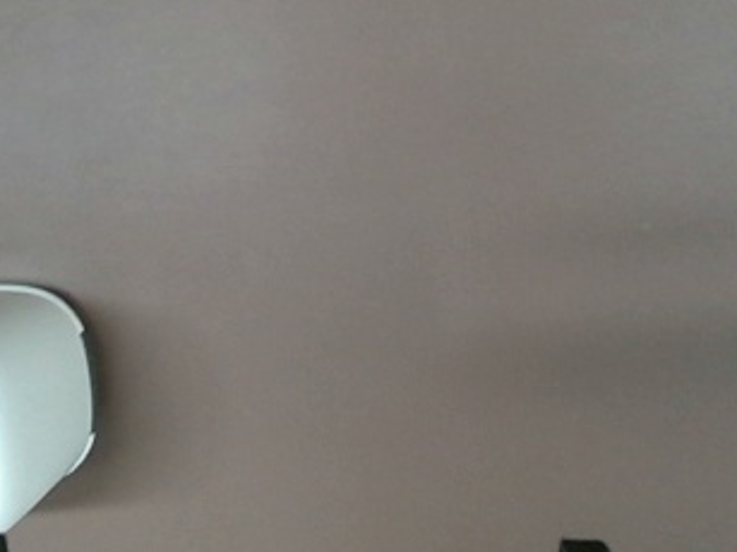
- the depth at the spot at pixel (610, 510)?
- The camera is 64.0 centimetres from the spot at pixel (610, 510).
- 100 centimetres: is the spot at pixel (462, 99) farther than that from the camera?
- No.
- Distance from camera to the spot at pixel (241, 102): does it exceed 30 centimetres?
- Yes.
- Depth reading at the spot at pixel (198, 450)?
- It's about 63.8 centimetres away.
